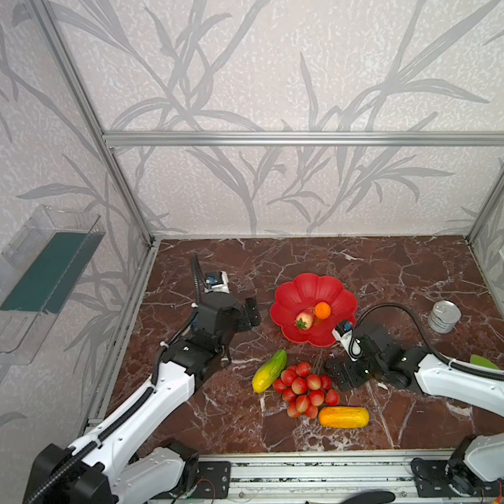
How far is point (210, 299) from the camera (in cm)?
62.5
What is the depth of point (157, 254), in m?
1.195
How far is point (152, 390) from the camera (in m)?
0.508
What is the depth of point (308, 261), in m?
1.176
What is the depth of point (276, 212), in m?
1.203
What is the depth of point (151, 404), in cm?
49.2
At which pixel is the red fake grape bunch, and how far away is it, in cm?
(302, 392), 83.2 cm
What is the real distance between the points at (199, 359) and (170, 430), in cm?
37.1
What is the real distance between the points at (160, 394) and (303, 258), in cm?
74.2
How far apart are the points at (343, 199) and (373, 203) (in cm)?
10.6
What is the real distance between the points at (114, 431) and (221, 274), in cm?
36.0
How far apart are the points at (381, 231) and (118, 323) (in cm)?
95.9
